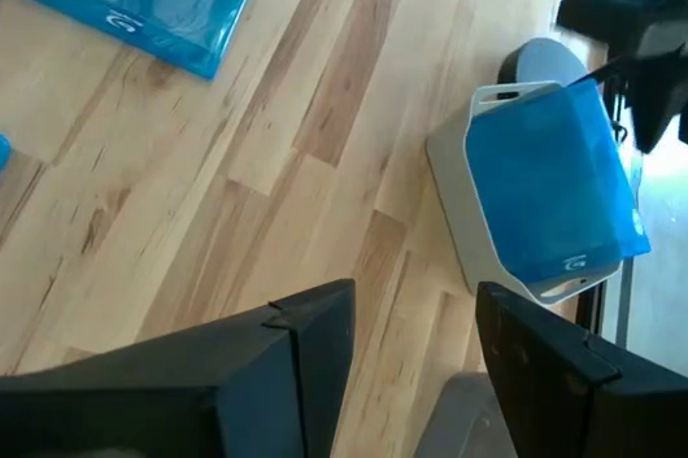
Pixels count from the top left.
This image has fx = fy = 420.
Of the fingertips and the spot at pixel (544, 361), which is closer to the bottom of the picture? the spot at pixel (544, 361)
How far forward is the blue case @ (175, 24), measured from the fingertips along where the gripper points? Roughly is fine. 25 centimeters
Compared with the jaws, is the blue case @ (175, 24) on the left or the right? left
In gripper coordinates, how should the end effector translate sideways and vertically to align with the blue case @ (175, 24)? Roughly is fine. left 16 centimeters and up 9 centimeters
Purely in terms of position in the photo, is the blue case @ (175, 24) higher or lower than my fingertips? higher
